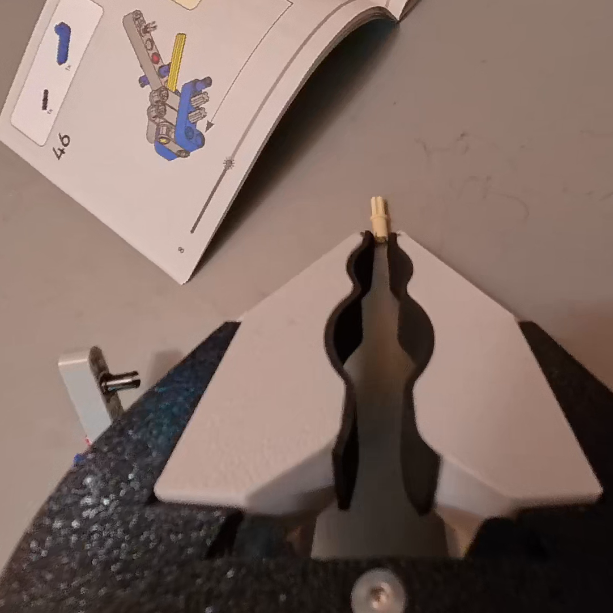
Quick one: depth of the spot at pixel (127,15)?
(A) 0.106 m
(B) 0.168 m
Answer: B
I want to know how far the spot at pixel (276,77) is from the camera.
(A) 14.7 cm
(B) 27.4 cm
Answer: A
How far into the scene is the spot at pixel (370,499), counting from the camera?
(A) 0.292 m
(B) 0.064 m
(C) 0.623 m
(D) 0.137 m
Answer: D
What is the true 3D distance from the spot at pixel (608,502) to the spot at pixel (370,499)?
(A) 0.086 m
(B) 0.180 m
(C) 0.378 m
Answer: A
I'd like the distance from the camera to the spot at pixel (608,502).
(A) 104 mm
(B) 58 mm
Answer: B
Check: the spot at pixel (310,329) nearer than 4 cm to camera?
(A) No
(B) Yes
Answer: A
